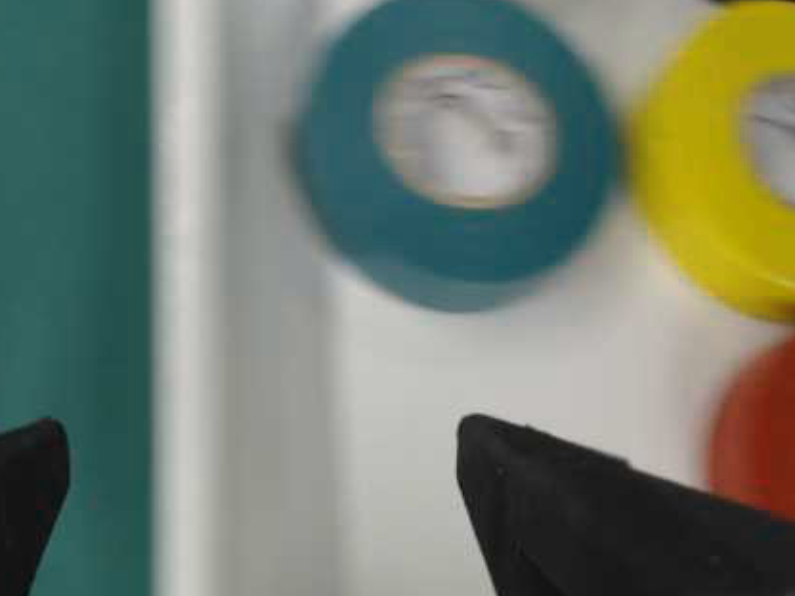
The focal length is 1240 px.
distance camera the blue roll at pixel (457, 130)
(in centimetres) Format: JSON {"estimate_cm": 28.3}
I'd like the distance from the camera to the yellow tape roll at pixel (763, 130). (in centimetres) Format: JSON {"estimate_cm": 30.0}
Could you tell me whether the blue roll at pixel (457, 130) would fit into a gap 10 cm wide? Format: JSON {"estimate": true}
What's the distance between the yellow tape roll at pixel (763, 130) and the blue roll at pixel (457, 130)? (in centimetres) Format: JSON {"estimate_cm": 7.8}
